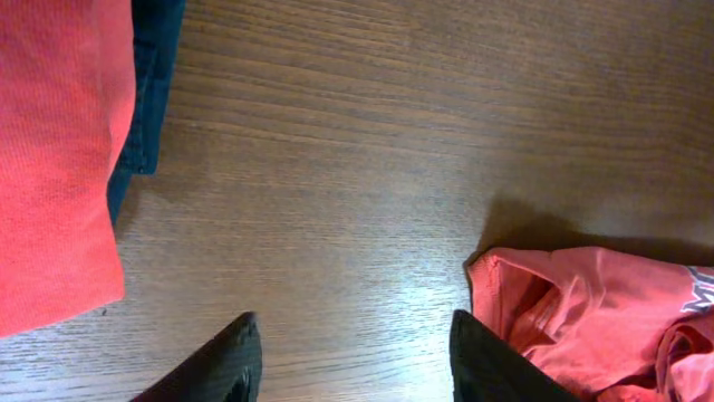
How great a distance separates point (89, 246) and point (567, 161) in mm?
252

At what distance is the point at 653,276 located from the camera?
0.838 ft

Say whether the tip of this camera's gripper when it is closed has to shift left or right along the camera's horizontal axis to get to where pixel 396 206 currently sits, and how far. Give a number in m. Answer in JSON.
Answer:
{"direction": "right", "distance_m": 0.024}

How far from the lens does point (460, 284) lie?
245mm

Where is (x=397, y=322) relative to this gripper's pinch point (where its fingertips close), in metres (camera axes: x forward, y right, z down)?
(0.149, 0.028, 0.047)

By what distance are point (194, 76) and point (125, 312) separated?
13.2 centimetres

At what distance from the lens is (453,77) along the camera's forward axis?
19.0 centimetres

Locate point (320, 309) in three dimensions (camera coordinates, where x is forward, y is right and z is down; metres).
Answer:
(0.226, -0.023, 0.067)

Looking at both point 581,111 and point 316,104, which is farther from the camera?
point 581,111

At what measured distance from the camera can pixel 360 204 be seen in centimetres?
20.5

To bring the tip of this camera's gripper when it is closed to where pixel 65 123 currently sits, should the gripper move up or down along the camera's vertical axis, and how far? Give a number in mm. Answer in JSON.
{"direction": "up", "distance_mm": 54}

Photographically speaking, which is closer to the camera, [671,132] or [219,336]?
[219,336]

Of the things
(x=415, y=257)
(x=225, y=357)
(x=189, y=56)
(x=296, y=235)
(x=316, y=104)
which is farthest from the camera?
(x=415, y=257)

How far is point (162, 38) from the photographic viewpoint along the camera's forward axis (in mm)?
135

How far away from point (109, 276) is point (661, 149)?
1.069ft

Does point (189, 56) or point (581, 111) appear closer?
point (189, 56)

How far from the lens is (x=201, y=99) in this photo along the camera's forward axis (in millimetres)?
165

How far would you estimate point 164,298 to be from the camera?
0.198m

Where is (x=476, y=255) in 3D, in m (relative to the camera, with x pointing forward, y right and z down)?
(0.239, 0.079, 0.035)

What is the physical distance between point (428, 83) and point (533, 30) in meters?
0.064

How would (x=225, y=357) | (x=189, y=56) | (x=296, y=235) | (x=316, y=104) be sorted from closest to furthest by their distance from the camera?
(x=225, y=357), (x=189, y=56), (x=316, y=104), (x=296, y=235)

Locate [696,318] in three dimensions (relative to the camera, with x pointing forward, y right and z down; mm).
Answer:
(290, 274, 94)

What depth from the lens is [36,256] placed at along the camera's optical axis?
114 mm

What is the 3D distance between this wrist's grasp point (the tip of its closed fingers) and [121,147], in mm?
103

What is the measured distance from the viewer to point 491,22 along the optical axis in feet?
0.601

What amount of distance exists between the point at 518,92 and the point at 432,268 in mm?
117

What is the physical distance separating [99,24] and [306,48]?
0.296 ft
